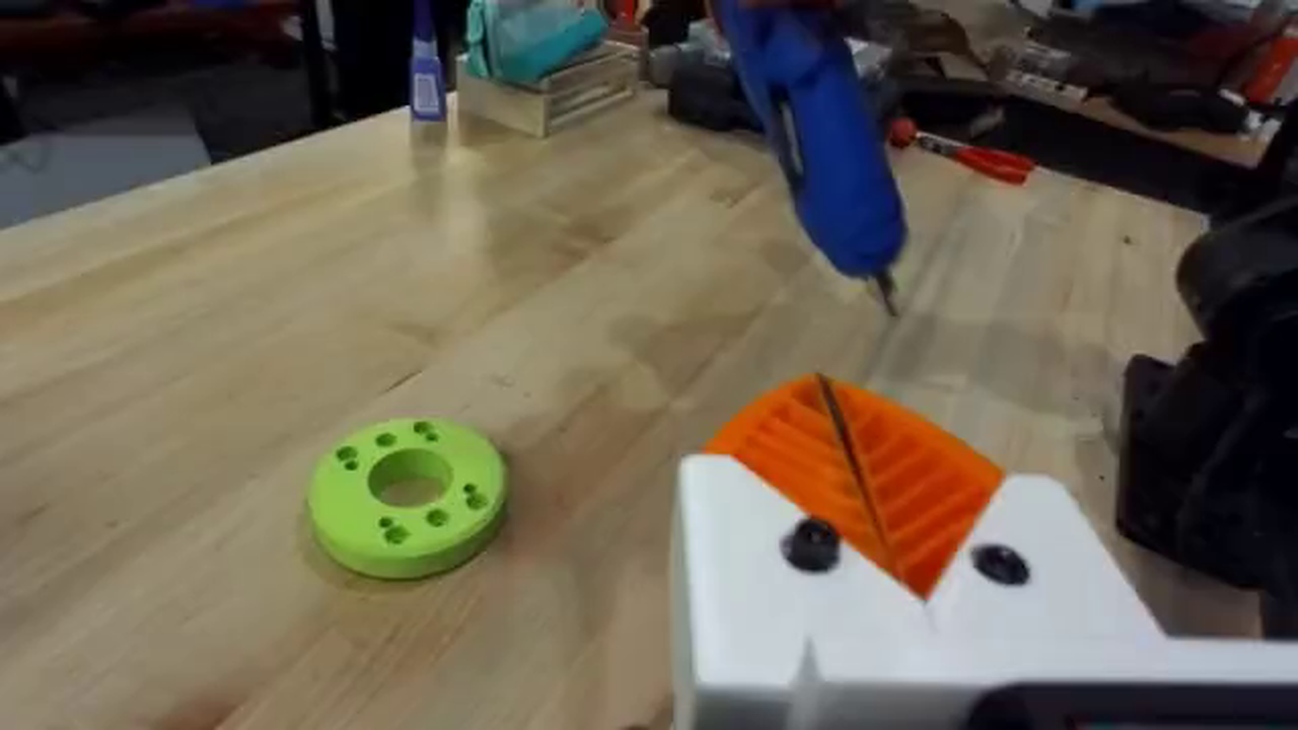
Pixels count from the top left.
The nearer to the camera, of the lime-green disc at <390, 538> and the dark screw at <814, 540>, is the dark screw.
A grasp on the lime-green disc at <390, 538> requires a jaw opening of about 86 millimetres.
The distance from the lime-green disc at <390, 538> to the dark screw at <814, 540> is 259 millimetres.
